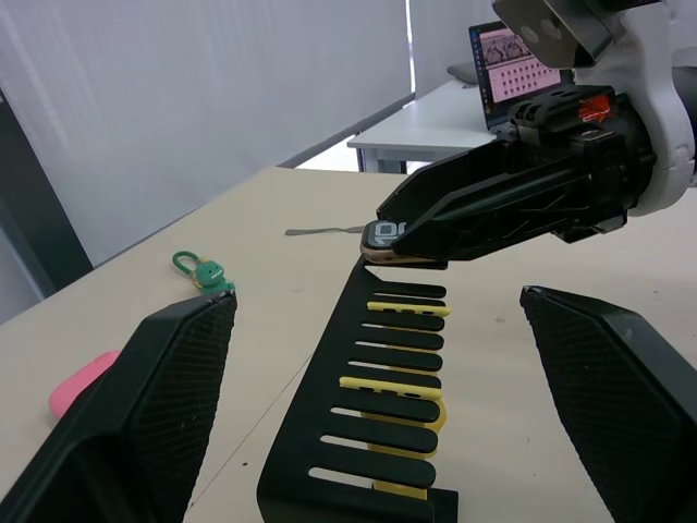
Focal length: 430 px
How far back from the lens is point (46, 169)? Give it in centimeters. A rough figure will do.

68 centimeters from the camera.

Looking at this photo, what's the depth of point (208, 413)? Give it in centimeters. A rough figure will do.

Point (208, 413) sits about 8 centimeters away.

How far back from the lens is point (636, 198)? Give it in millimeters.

163 millimeters from the camera.

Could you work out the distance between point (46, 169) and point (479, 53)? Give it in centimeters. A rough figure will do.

It comes to 89 centimeters.

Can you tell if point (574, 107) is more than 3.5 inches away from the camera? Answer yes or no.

Yes.

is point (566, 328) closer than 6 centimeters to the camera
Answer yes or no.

No.

